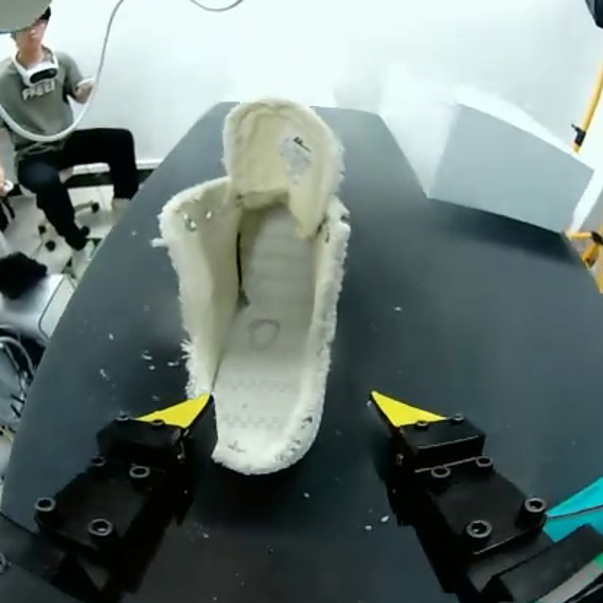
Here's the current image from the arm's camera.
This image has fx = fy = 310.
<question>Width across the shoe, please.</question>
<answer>8.6 centimeters</answer>
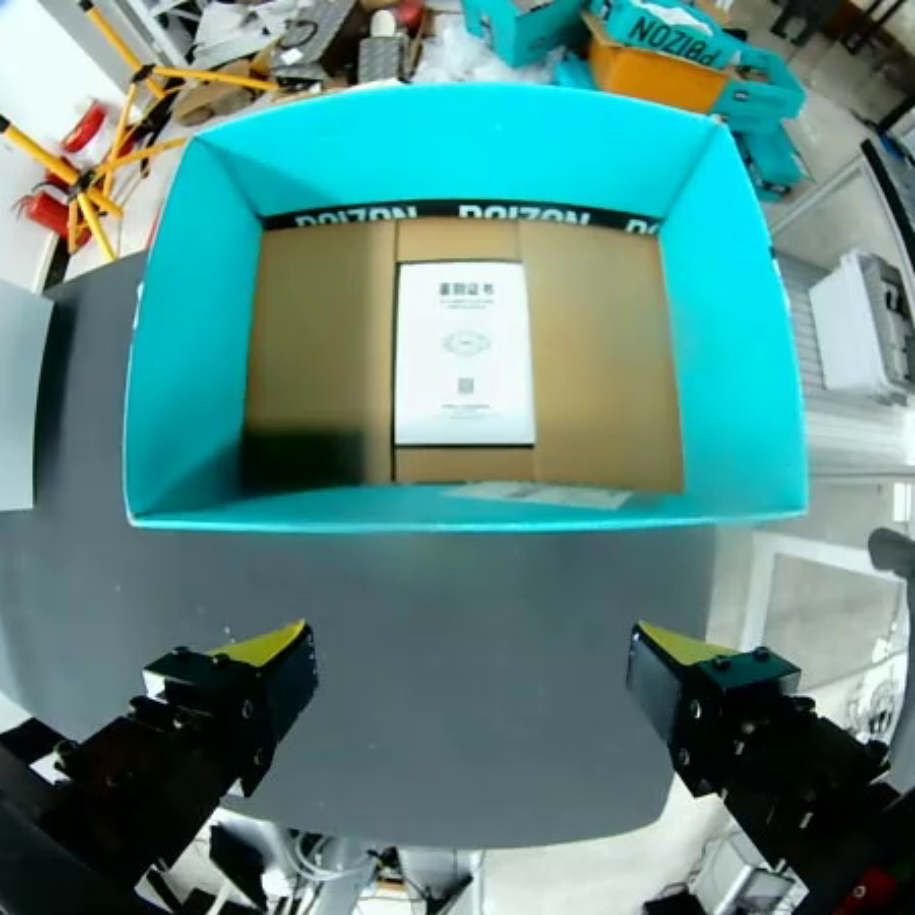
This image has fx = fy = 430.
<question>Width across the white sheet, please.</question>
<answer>11.1 centimeters</answer>
